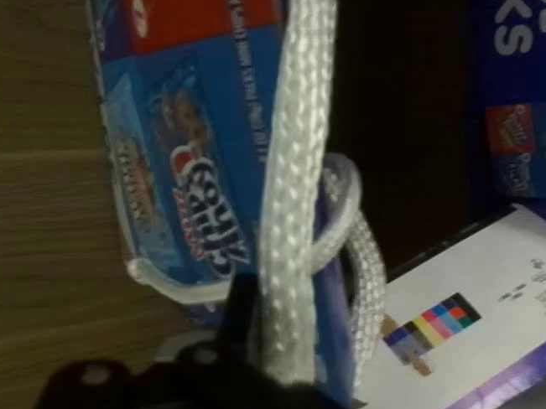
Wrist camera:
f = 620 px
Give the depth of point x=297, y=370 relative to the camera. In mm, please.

148 mm

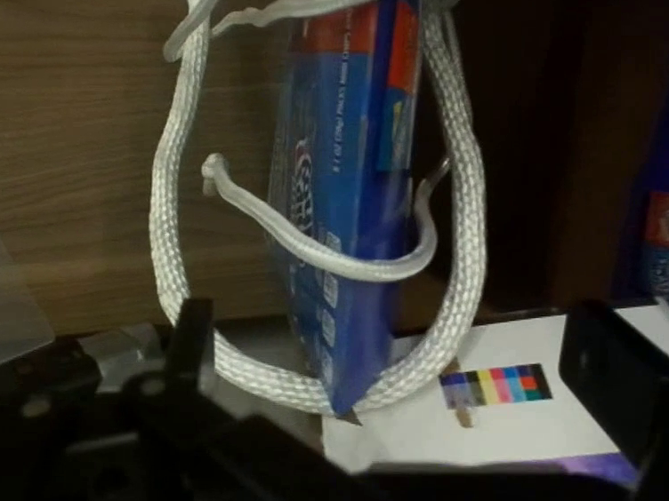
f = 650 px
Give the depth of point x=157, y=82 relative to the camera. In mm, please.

404 mm

